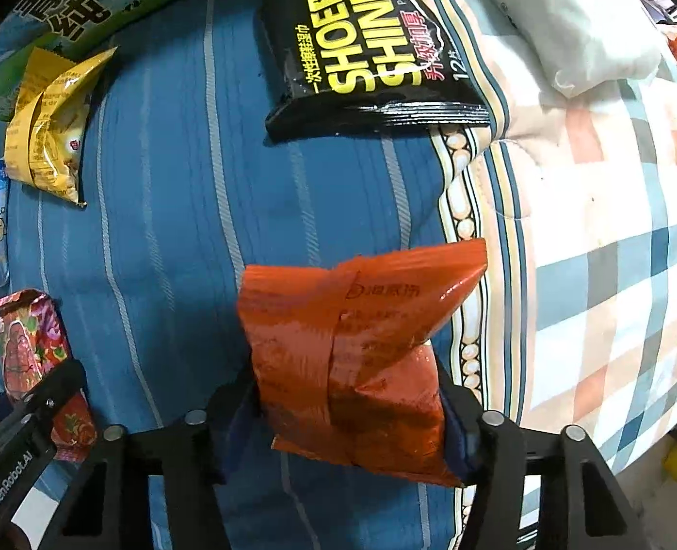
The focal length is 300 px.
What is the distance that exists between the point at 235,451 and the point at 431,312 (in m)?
0.063

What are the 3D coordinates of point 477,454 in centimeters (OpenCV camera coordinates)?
(3.6, 4.6, 6.1)

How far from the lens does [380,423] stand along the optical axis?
74mm

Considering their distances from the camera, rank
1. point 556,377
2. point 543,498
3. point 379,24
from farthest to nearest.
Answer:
1. point 556,377
2. point 379,24
3. point 543,498

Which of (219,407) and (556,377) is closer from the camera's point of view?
(219,407)

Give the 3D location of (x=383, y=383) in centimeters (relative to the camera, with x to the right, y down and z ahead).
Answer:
(1.2, 2.8, 7.2)

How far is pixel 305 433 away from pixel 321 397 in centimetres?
1.8

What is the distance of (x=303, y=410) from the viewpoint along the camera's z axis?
0.080 metres

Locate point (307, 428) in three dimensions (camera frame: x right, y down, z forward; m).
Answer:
(-0.010, 0.046, 0.082)

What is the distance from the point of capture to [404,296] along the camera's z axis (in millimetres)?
69

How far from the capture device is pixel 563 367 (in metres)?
0.104

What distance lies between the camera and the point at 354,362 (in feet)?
0.238

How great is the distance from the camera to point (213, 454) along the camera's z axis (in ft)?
0.199

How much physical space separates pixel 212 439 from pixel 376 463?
0.049 meters

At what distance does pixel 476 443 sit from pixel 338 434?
0.130 feet

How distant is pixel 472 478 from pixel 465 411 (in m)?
0.020

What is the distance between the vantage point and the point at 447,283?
0.066m

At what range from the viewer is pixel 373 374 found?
7.3 cm

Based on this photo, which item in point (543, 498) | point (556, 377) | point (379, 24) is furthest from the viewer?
point (556, 377)

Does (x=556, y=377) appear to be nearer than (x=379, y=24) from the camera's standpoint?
No

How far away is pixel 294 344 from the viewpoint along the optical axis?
77 millimetres

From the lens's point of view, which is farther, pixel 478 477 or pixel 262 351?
pixel 262 351
